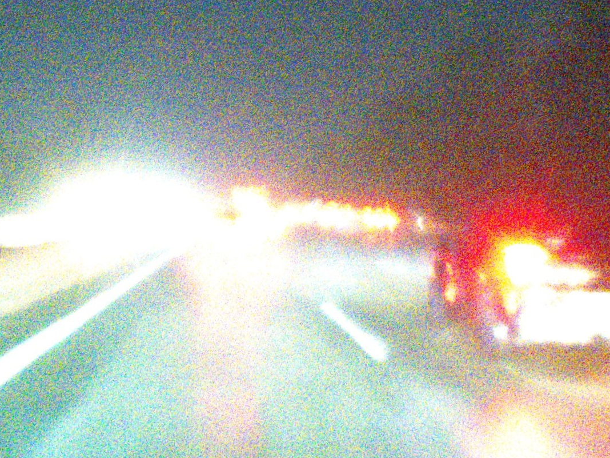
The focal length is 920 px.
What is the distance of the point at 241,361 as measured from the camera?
9.85 metres

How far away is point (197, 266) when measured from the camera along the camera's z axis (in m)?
28.6

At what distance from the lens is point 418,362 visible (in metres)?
9.99

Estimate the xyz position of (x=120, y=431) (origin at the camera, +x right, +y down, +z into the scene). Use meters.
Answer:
(-1.32, 1.38, 6.56)

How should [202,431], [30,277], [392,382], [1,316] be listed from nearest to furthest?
[202,431] < [392,382] < [1,316] < [30,277]

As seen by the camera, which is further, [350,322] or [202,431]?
[350,322]

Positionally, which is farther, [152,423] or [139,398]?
[139,398]

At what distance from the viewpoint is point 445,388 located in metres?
8.52

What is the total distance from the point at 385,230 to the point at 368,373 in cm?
6418

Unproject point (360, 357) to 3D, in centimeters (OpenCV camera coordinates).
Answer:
(62, 138, 1051)

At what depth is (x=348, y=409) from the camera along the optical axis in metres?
7.64

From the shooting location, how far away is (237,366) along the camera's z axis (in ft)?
31.3

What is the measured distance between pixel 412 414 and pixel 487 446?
0.98 m

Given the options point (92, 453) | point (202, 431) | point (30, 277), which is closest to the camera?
point (92, 453)

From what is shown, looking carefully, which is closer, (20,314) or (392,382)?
(392,382)

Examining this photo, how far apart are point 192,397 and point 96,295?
361 inches

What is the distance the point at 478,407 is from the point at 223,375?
254 centimetres

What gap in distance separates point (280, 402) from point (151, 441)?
1731 millimetres

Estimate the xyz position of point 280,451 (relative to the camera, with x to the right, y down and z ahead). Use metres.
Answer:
(-0.17, 1.43, 6.24)

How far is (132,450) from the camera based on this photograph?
606cm

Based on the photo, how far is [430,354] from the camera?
10.7m

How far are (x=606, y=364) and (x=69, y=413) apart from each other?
15.2 ft

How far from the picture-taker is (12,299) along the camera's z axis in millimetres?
14539
